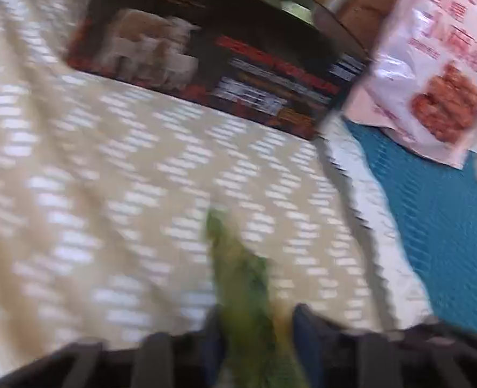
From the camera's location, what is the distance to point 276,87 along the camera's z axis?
0.27 m

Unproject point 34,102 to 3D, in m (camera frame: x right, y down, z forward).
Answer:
(-0.103, -0.047, 0.179)

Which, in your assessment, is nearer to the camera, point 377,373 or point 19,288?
point 377,373

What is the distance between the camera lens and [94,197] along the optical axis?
0.17 metres

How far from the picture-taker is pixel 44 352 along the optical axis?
0.12 meters

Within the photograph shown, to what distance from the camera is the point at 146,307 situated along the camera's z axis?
15.0 cm

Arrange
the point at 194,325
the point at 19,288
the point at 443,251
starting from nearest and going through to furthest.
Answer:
the point at 19,288 < the point at 194,325 < the point at 443,251

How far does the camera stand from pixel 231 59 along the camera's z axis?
244 millimetres

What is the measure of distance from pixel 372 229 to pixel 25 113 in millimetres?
236

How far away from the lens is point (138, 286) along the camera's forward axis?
0.15 m

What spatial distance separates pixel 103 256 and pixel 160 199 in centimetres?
4.8

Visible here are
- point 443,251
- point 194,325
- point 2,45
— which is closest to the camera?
point 194,325

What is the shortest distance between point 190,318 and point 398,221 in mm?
213

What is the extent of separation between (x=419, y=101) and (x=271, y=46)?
8.48 inches

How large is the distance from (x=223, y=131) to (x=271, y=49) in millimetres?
62

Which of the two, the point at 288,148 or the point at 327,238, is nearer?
the point at 327,238

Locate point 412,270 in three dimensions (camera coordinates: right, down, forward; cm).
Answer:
(12.9, 5.6, 27.3)

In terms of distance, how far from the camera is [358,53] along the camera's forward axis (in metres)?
0.26

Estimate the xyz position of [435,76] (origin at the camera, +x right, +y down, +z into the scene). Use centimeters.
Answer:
(20.1, -12.5, 36.5)

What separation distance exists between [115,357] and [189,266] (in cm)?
8.5

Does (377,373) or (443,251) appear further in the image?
(443,251)

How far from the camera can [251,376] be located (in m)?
0.14

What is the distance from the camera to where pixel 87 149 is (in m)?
0.19
